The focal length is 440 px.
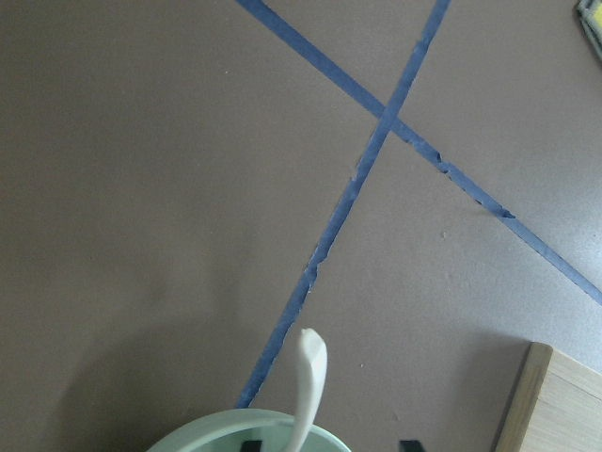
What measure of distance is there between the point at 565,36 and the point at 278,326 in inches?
12.85

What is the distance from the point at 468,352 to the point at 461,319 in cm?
2.7

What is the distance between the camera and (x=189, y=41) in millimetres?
221

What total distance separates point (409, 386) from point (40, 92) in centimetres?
27.2

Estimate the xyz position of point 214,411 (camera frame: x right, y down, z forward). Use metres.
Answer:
(-0.047, 0.098, 0.235)

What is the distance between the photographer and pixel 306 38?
0.249m

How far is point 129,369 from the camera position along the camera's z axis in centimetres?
21.5

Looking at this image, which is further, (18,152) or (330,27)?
(330,27)

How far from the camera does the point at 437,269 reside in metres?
0.303

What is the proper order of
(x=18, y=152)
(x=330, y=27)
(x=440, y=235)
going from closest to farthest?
(x=18, y=152) → (x=330, y=27) → (x=440, y=235)

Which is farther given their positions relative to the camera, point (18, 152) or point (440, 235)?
point (440, 235)

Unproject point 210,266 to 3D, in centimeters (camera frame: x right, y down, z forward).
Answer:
(-4.8, 2.0, 23.1)

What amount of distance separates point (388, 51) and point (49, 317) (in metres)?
0.240

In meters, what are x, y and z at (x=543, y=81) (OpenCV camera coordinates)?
(0.189, -0.115, 0.342)

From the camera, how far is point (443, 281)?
0.305 m

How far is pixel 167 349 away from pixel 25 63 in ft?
0.483

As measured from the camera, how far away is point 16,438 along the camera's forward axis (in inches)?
7.66

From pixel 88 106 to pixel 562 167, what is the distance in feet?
1.146

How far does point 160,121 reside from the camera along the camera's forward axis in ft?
0.709

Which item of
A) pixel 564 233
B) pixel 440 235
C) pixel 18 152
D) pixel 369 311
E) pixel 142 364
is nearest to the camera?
pixel 18 152

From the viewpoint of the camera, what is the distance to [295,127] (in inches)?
9.80

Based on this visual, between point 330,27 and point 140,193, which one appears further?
point 330,27

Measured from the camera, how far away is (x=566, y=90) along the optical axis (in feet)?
1.166
